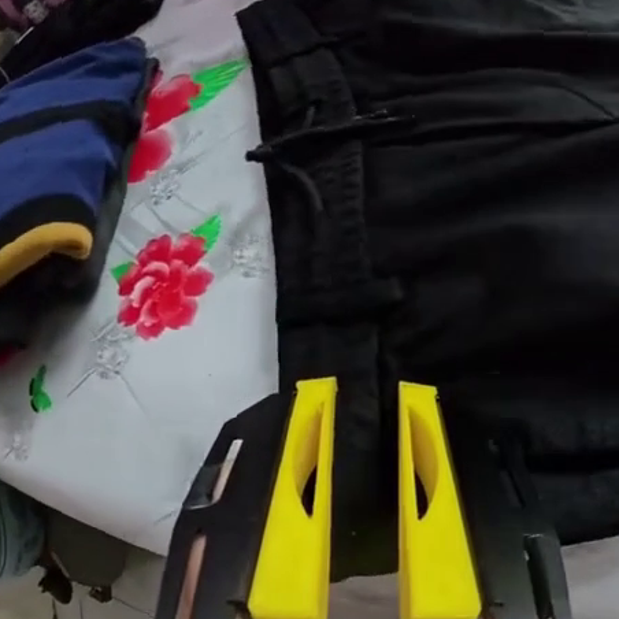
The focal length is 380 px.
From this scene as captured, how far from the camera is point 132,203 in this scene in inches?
12.41

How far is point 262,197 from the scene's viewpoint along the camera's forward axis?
27.4cm

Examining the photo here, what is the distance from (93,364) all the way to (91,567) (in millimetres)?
817

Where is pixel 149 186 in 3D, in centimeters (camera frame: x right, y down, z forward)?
(-13.7, -10.7, 31.5)

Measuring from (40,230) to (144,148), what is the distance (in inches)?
6.27

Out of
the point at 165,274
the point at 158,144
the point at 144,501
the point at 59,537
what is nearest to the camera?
the point at 144,501

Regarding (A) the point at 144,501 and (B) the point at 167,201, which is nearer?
(A) the point at 144,501

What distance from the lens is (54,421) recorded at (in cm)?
26.1

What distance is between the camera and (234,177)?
0.947 ft

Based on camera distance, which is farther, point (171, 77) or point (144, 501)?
point (171, 77)

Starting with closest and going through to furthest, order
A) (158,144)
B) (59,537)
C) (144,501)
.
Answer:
1. (144,501)
2. (158,144)
3. (59,537)

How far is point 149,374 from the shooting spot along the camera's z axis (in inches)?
9.60

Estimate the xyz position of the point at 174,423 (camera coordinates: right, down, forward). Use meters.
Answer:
(-0.086, 0.067, 0.226)

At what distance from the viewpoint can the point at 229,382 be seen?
0.742ft

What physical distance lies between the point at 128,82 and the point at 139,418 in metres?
0.319

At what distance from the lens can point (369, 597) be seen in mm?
176

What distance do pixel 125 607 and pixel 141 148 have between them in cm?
153.3

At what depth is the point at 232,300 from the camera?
24.9 centimetres

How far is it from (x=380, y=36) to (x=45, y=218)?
10.35 inches

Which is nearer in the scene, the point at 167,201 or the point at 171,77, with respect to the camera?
the point at 167,201

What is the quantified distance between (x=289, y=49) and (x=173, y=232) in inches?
6.73

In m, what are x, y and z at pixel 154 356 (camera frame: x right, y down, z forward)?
(-0.105, 0.028, 0.248)

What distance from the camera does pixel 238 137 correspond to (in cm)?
30.3
